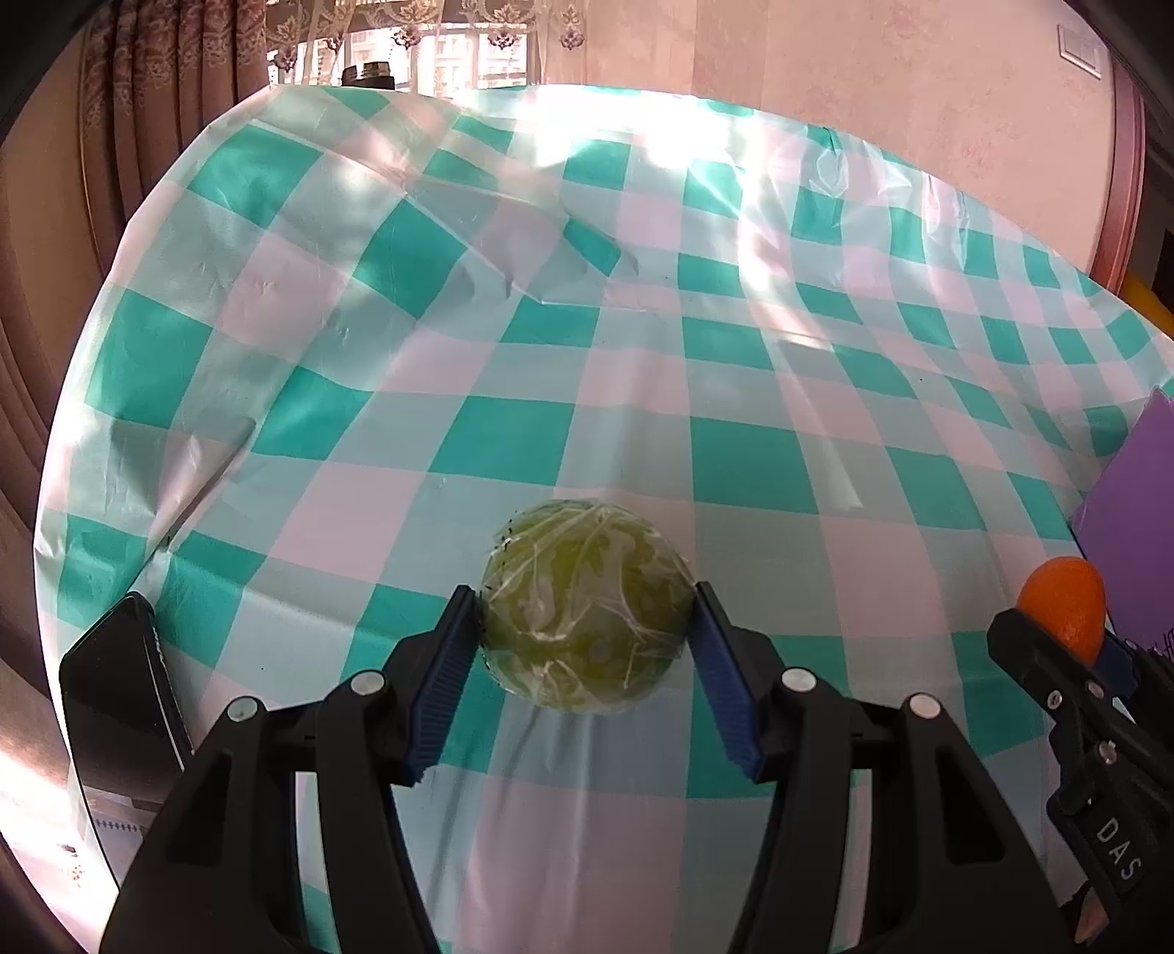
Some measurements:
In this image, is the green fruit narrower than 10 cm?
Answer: yep
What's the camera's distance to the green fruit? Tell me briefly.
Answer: Maybe 9.5 cm.
